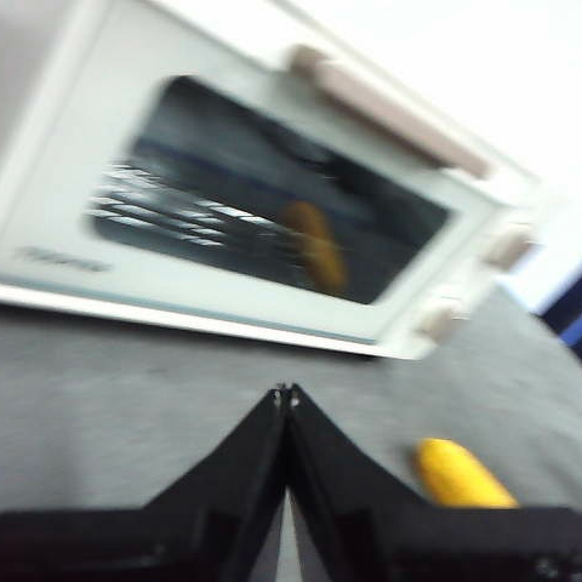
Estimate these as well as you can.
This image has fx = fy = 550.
Question: Could you work out how far sideways the hand must move to line up with the corn near [461, 477]?
A. 117 mm to the right
B. 117 mm to the left
Answer: A

Question: From the end effector's own viewpoint, up or down to point at the corn near [461, 477]?
A. up
B. down
Answer: B

Question: Along the approach direction, how far must the gripper still advance to reach the corn near [461, 477]?
A. 607 mm
B. 290 mm
C. 420 mm
D. 201 mm
Answer: D

